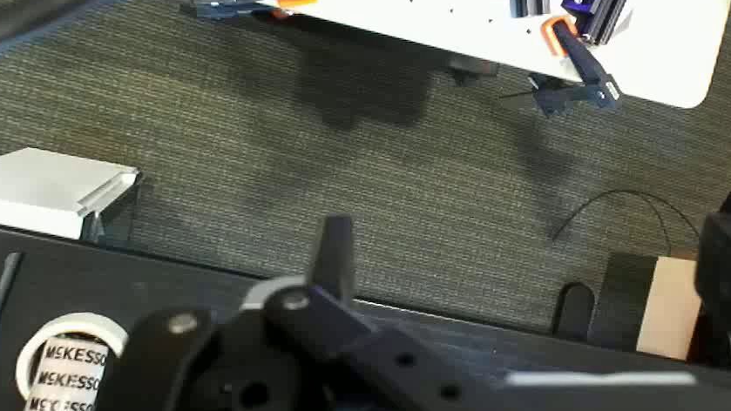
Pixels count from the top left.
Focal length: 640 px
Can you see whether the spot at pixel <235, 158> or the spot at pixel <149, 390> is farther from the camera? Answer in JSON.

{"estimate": "spot at pixel <235, 158>"}

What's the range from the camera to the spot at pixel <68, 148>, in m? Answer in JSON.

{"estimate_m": 1.3}

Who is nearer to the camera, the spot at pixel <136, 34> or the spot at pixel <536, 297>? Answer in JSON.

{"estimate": "spot at pixel <136, 34>"}

